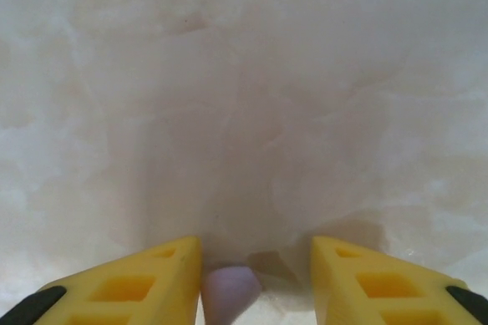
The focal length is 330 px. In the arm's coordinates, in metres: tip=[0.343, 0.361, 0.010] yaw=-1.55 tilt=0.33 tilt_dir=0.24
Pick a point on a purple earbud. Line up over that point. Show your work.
Purple earbud: pixel (230, 291)
Where the gripper would land: (256, 251)
Offset right in the image ≈ -0.005 m
Offset up in the image ≈ -0.005 m
Image right, in the arm's axes = (cos(yaw), sin(yaw)) = (cos(-1.55), sin(-1.55)) = (0.021, -1.000)
Image up, in the arm's axes = (-sin(yaw), cos(yaw)) = (1.000, 0.021)
Move = offset right * image right + offset up * image up = -0.005 * (0.021, -1.000) + (-0.005) * (1.000, 0.021) = (-0.005, 0.005) m
Target = tip + move = (0.343, 0.361) + (-0.005, 0.005) = (0.338, 0.366) m
Length of the move = sqrt((-0.005)^2 + 0.005^2) = 0.007 m
Lined up before the move (within 0.02 m)? 0.007 < 0.02, so yes
